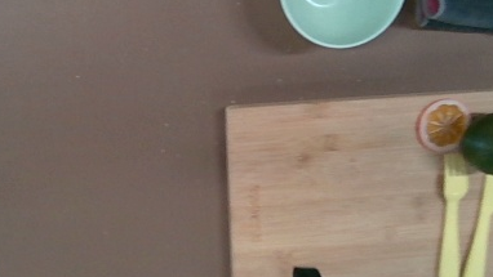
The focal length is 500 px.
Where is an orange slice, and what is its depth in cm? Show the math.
Location: (444, 120)
Edge pixels: (430, 148), (454, 100)
Size in pixels = √((454 - 430)² + (148 - 100)²) = 54 px
Real size ≈ 5.7 cm
Distance = focal length · real size / size in pixels = 500 · 5.7 / 54 = 52.8 cm
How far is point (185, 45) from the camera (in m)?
0.523
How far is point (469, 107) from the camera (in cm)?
53.2
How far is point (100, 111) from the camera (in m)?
0.534
